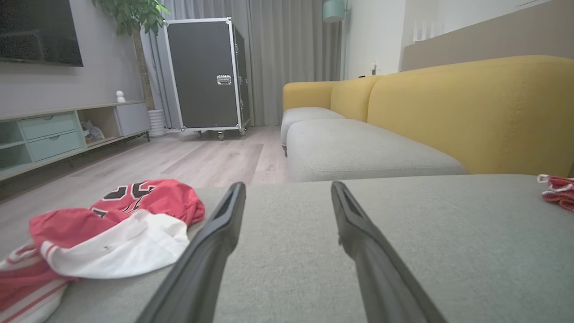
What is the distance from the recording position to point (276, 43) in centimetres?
339.0

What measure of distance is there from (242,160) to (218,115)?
3.208 feet

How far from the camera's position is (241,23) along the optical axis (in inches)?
128.80

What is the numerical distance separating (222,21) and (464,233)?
2.722 metres

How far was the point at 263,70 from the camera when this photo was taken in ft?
11.513

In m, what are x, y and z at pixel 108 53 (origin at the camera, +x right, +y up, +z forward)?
(-2.087, 1.374, 2.460)

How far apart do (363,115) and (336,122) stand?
483mm

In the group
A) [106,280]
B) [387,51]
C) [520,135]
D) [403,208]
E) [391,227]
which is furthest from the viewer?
[387,51]

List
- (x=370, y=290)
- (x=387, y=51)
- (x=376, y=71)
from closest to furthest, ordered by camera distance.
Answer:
(x=370, y=290), (x=387, y=51), (x=376, y=71)

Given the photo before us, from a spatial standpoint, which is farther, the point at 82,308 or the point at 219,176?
the point at 219,176

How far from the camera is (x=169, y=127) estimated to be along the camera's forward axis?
11.348 ft

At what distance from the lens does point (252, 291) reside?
22.8cm

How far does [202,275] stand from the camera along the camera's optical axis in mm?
60

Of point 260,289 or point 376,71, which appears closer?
point 260,289

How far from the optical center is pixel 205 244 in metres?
0.067

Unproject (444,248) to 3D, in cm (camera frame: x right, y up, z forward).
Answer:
(19.9, -9.7, 27.1)

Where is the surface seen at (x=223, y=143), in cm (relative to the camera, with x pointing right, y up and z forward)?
(-73.2, 32.4, 254.5)

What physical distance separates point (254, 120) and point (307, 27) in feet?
5.419

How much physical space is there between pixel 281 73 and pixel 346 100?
1756mm

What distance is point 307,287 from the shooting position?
230 millimetres

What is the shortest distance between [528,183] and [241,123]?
2568 millimetres

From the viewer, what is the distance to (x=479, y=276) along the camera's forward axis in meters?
0.231

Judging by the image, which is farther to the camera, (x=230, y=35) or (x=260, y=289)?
(x=230, y=35)
